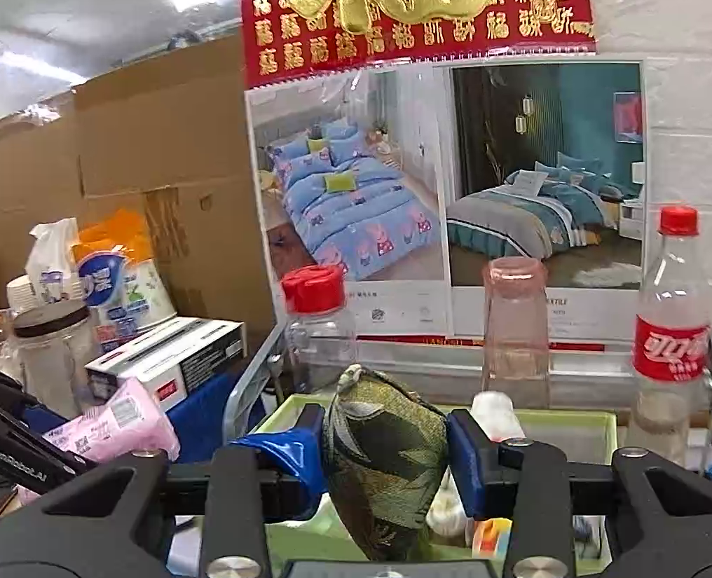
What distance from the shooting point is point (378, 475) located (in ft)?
0.369

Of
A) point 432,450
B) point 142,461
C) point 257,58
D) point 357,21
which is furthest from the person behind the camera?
point 257,58

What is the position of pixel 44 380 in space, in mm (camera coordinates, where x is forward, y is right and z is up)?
(479, -333, -96)

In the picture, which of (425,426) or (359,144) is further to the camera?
(359,144)

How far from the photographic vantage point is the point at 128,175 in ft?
2.138

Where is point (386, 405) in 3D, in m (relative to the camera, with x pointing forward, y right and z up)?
(0.114, 0.007, -0.026)

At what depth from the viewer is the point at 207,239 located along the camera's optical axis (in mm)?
632

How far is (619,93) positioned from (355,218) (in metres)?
0.291

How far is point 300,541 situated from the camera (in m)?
0.293

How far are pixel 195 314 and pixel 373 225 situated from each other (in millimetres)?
296

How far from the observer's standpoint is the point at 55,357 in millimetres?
475

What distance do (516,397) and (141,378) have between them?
329mm

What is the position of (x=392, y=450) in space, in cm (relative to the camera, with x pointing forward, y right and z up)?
(11.2, 0.8, -3.6)

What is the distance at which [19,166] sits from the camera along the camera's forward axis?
0.760m

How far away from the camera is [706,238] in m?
0.424

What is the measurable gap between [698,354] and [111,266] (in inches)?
25.07

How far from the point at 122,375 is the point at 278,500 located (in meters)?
0.418

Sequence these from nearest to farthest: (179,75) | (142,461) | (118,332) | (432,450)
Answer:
(142,461), (432,450), (179,75), (118,332)

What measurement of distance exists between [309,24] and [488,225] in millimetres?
279

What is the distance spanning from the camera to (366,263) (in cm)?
54.7

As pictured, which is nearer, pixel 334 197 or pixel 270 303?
pixel 334 197

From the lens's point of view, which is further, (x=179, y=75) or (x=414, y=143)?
(x=179, y=75)

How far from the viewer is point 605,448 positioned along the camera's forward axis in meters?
0.356
